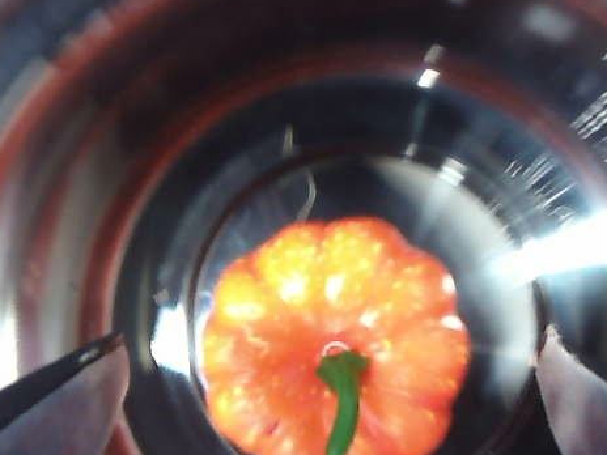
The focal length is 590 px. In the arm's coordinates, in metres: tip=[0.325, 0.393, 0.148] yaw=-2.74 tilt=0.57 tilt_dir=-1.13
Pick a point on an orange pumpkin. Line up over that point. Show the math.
Orange pumpkin: pixel (334, 305)
Spot straight below the gripper: (335, 349)
Gap right in the picture ≈ -0.001 m
Gap up in the picture ≈ 0.011 m
Picture right, in the arm's axes = (cos(yaw), sin(yaw)) = (cos(-2.74), sin(-2.74)) = (-0.920, -0.391)
Picture up, in the arm's axes = (-sin(yaw), cos(yaw)) = (0.391, -0.920)
Move = gap right · picture right + gap up · picture up = -0.001 · (-0.920, -0.391) + 0.011 · (0.391, -0.920) = (0.005, -0.010) m
New position = tip + move = (0.325, 0.393) + (0.005, -0.010) = (0.330, 0.383) m
Distance to move = √(0.005² + (-0.010)²) = 0.011 m
Lined up to begin with (within 0.02 m)? 0.011 < 0.02, so yes
